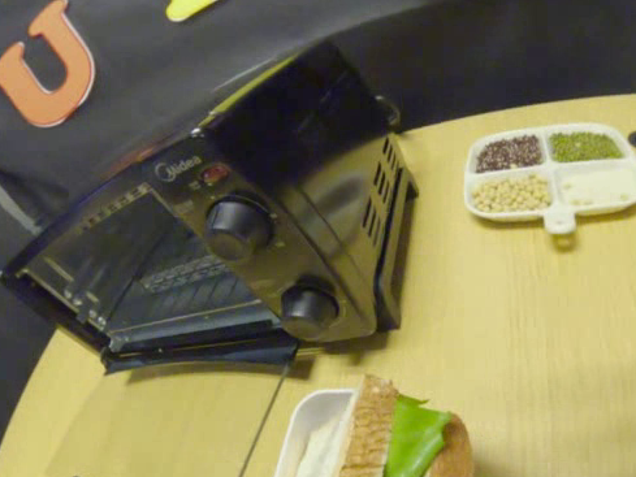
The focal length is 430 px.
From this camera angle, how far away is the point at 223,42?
0.563m

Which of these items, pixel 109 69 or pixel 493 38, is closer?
pixel 493 38

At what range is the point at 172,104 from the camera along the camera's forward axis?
2.107ft

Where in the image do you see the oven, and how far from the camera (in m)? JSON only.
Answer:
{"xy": [256, 224], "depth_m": 0.200}

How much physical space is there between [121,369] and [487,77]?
600mm

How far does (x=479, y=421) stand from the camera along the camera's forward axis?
0.645 feet

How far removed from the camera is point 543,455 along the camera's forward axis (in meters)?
0.160

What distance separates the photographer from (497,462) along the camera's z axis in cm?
17.0

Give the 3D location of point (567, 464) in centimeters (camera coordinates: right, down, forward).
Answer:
(12.5, 12.1, 14.9)

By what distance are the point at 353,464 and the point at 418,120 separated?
56.7 cm

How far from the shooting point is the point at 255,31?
1.780ft

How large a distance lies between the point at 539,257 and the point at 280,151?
202 millimetres

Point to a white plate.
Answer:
(312, 438)

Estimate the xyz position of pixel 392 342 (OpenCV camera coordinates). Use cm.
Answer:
(5.2, 8.2, 28.0)

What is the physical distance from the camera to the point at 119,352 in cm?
38.0

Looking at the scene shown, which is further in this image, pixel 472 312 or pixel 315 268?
pixel 472 312

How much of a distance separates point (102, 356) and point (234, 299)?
179mm

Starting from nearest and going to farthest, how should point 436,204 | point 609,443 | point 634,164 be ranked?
point 609,443, point 634,164, point 436,204

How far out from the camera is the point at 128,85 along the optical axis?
2.081 feet
